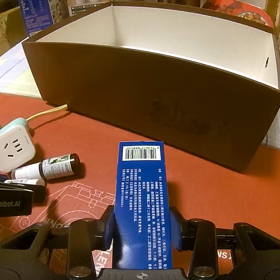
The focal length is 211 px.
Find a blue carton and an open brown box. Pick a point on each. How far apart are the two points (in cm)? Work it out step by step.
Blue carton: pixel (142, 191), depth ≈ 13.7 cm
Open brown box: pixel (156, 93), depth ≈ 20.4 cm
Offset in the image plane ≈ 9.0 cm
Depth offset = 20.4 - 13.7 = 6.7 cm
Distance = √(offset in the image plane² + depth offset²) = √(9.0² + 6.7²) = 11.2 cm
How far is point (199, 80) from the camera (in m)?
0.17
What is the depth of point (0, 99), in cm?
35.8
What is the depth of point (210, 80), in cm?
16.4
